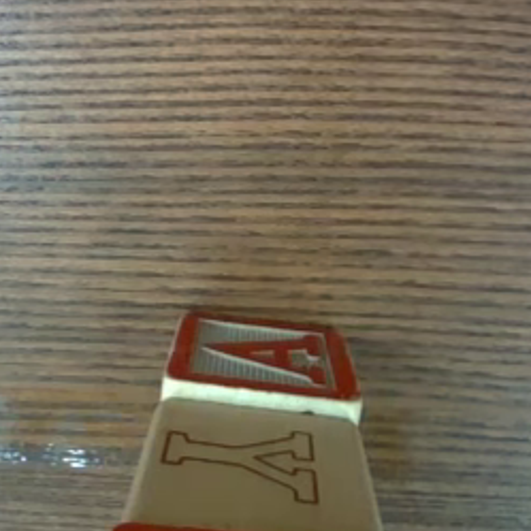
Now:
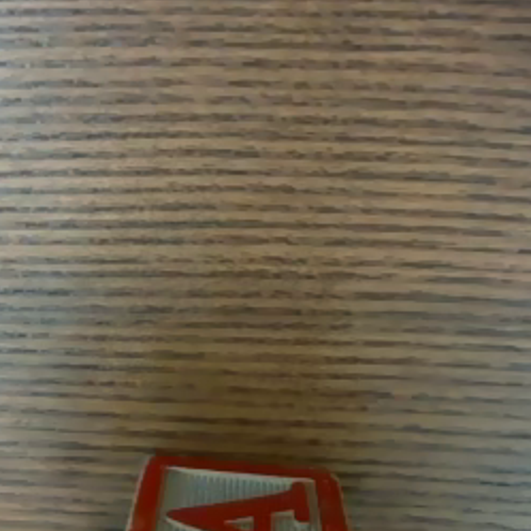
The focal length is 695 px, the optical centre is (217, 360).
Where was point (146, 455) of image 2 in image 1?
[184, 310]
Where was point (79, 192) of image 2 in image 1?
[134, 76]
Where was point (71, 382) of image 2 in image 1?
[123, 246]
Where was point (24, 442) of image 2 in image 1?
[81, 301]
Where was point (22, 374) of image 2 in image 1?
[82, 239]
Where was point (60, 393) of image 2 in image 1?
[114, 256]
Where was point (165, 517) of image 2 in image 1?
[201, 347]
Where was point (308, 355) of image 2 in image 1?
[321, 217]
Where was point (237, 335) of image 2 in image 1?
[263, 201]
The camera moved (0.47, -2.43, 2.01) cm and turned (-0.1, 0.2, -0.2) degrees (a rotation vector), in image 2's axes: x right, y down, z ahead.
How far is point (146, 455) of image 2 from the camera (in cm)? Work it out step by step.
Same point in image 1: (184, 310)
Lens distortion: small
With the camera's turn undone = (184, 310) rotated by (0.1, -0.2, 0.2) degrees = (182, 309)
Disparity in y = 309 - 455 = -146 px
Pixels from centre = 309 - 360 = -51 px
Depth = (focal length * move down - pixels from centre * move ahead) / disparity = (695 * (-2.43) - (-51) * 2.01) / (-146) = (-1688.85 - (-102.51)) / (-146) = -1586.34 / (-146) = 10.9 cm
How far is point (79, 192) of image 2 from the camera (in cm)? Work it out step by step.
Same point in image 1: (134, 76)
Lens distortion: small
With the camera's turn undone = (134, 76) rotated by (0.1, -0.2, 0.2) degrees = (132, 74)
Disparity in y = 74 - 192 = -118 px
Pixels from centre = 74 - 360 = -286 px
Depth = (focal length * move down - pixels from centre * move ahead) / disparity = (695 * (-2.43) - (-286) * 2.01) / (-118) = (-1688.85 - (-574.86)) / (-118) = -1113.99 / (-118) = 9.4 cm
